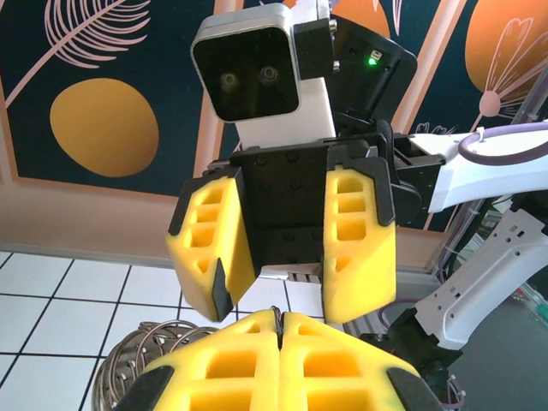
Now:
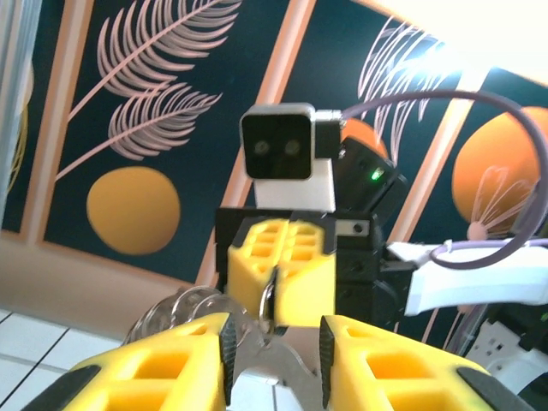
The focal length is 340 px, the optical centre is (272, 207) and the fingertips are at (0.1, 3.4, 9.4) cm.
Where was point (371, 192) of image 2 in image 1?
[370, 84]
